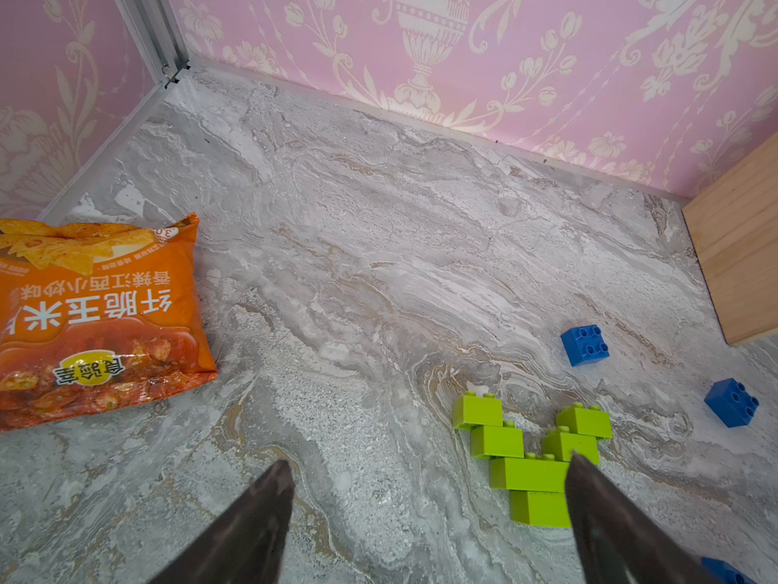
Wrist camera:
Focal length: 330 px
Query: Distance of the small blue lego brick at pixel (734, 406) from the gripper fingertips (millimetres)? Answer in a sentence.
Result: Distance from the claw tips to the small blue lego brick at pixel (734, 406) is estimated at 381 millimetres.
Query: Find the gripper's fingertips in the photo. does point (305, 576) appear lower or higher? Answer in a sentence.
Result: In the photo, point (305, 576) appears lower than the gripper's fingertips.
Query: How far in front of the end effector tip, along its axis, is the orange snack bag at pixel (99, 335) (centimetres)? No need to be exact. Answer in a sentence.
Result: In the pointing direction, the distance still to close between the jaws and the orange snack bag at pixel (99, 335) is 11 centimetres.
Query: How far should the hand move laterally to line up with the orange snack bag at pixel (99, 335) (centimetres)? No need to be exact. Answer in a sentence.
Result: Measured sideways from the fingers, the position of the orange snack bag at pixel (99, 335) is 21 centimetres left.
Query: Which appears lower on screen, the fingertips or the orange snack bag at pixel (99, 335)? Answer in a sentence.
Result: In the frame, the fingertips appear lower than the orange snack bag at pixel (99, 335).
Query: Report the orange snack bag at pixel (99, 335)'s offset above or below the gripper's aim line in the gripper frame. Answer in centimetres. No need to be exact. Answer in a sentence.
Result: The up/down offset of the orange snack bag at pixel (99, 335) from the tool axis, in the gripper's own frame, is 3 centimetres down.
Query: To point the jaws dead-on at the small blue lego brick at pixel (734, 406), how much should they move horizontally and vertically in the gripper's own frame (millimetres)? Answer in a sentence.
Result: The sideways and vertical offset from the gripper's axis to the small blue lego brick at pixel (734, 406) is 299 millimetres right and 157 millimetres down.
